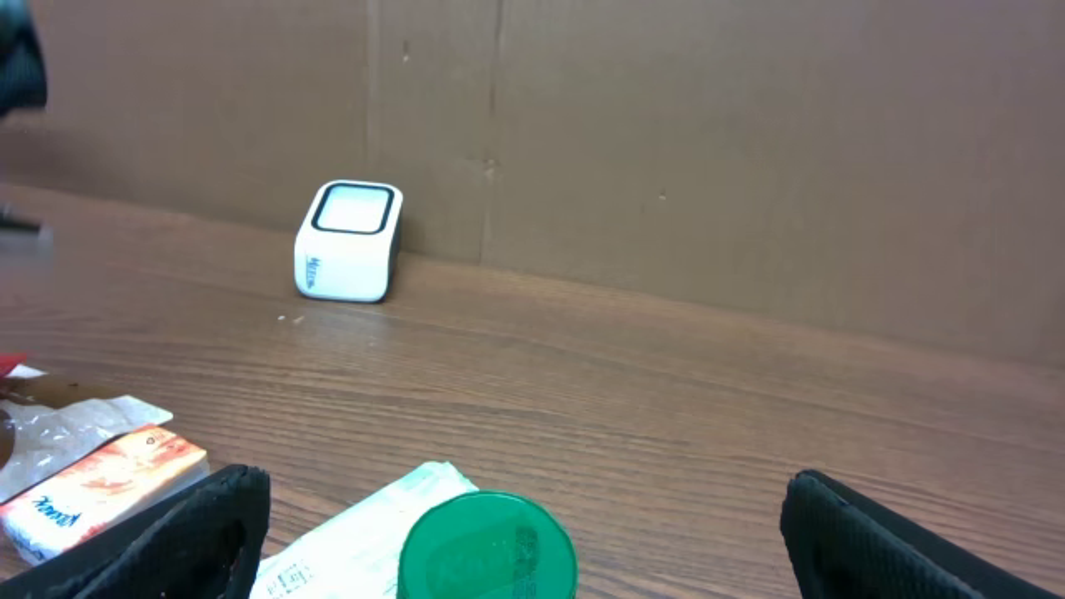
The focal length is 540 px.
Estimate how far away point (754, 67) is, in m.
0.522
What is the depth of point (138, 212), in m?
0.693
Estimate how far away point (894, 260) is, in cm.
56.6
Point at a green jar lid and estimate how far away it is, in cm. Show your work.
Pixel: (486, 548)
Opposite edges: (405, 544), (571, 544)
Span in the image = 571 - 405 = 166 px
Actual span ≈ 6.3 cm
Depth = focal length · actual span / span in the image = 540 · 6.3 / 166 = 20.5 cm
